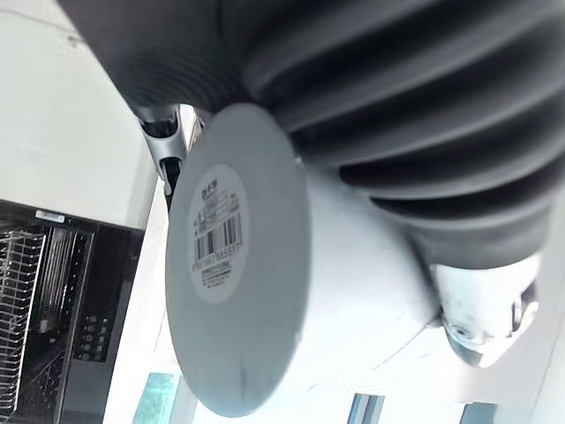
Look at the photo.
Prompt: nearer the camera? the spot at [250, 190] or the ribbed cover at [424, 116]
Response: The ribbed cover at [424, 116] is nearer the lens.

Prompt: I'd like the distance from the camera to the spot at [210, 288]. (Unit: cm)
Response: Its depth is about 9 centimeters.

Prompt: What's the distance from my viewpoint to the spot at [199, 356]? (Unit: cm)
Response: The camera is 9 centimeters from the spot at [199, 356].

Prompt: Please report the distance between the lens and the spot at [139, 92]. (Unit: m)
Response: Roughly 0.08 meters from the viewpoint.

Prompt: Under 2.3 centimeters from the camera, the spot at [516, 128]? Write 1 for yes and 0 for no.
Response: 0

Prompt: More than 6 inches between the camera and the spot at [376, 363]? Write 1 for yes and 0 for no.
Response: 0

